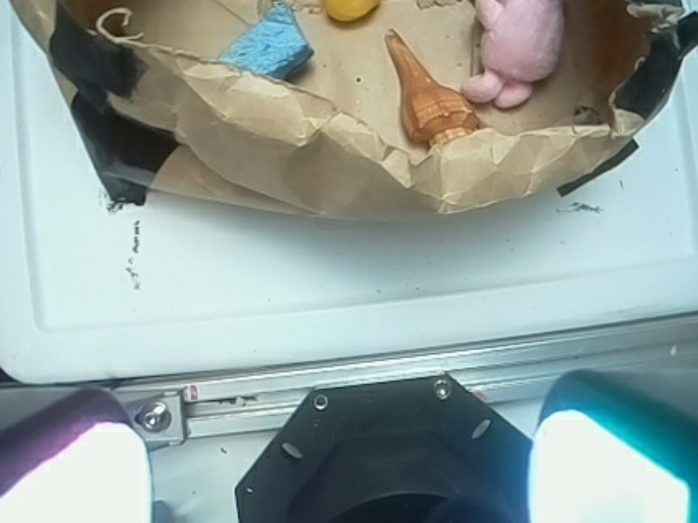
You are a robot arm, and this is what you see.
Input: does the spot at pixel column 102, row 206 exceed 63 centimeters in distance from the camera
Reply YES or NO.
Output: NO
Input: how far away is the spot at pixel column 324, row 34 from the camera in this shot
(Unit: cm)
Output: 28.5 centimeters
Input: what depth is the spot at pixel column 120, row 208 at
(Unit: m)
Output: 0.297 meters
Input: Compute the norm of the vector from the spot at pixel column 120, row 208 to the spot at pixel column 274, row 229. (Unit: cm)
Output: 8.9 centimeters
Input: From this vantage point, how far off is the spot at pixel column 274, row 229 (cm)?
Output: 30.1 centimeters
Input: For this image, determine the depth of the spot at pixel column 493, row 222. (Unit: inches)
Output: 12.1 inches
